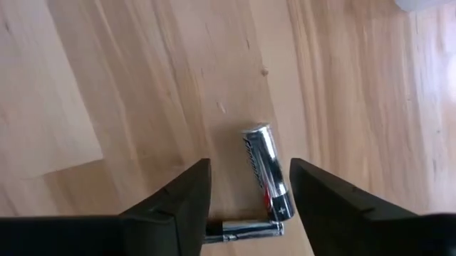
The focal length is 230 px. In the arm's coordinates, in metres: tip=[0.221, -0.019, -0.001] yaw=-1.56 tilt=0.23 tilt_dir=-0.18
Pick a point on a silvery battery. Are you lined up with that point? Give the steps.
Silvery battery: at (267, 171)
Spot straight below the gripper: (253, 166)
Gap right in the picture ≈ 0.007 m
Gap up in the picture ≈ -0.002 m
Picture right, in the arm's axes = (cos(yaw), sin(yaw)) = (cos(-1.56), sin(-1.56)) = (0.011, -1.000)
Picture up, in the arm's axes = (-sin(yaw), cos(yaw)) = (1.000, 0.011)
Move = gap right × picture right + gap up × picture up = 0.007 × (0.011, -1.000) + (-0.002) × (1.000, 0.011) = (-0.002, -0.007) m
Target = tip + move = (0.221, -0.019) + (-0.002, -0.007) = (0.219, -0.026) m
Distance to move = √((-0.002)² + (-0.007)²) = 0.007 m
Lined up (within 0.02 m)? 0.007 < 0.02, so yes
